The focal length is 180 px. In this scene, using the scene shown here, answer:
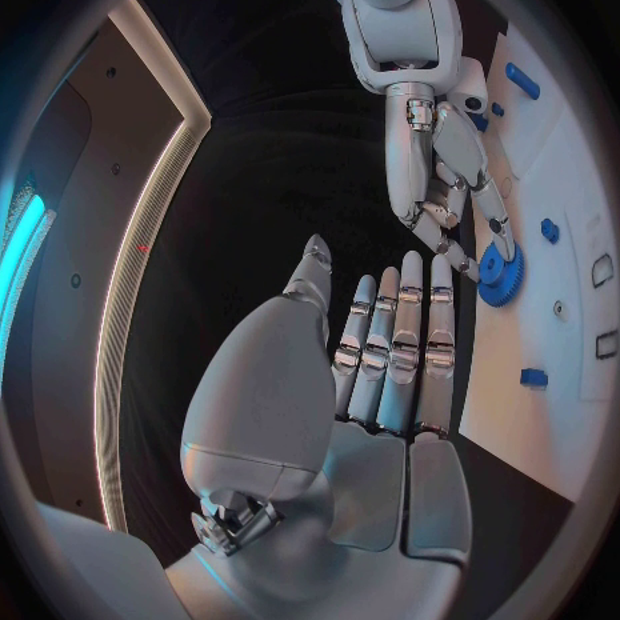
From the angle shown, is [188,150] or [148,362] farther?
[188,150]

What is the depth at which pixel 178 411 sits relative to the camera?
631 mm

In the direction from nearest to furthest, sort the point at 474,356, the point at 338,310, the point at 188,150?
the point at 474,356
the point at 338,310
the point at 188,150

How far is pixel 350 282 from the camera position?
561 mm

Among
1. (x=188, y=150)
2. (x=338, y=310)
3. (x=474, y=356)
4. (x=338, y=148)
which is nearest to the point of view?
(x=474, y=356)

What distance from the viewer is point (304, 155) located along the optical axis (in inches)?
28.68

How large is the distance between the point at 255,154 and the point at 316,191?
1.452 ft

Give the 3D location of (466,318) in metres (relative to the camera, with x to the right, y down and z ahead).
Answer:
(0.240, 0.009, 0.222)

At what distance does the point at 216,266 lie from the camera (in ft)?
2.329

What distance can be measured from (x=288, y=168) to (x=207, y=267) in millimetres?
501

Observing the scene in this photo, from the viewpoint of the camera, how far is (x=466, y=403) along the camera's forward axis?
0.178 metres

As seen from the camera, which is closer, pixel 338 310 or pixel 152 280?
pixel 338 310

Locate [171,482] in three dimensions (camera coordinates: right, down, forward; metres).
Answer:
(-0.668, 0.658, 0.571)

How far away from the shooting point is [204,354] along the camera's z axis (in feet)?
2.121

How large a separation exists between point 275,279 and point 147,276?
2.923ft

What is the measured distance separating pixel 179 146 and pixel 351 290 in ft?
4.672

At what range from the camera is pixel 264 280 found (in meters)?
0.638

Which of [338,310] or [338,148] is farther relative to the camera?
[338,148]

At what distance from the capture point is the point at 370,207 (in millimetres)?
603

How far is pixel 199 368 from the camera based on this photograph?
64.0cm

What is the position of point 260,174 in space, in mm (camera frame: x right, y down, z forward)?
(-232, -515, 762)

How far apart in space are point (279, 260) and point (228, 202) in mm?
414

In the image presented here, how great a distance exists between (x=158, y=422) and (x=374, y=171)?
52.63 inches
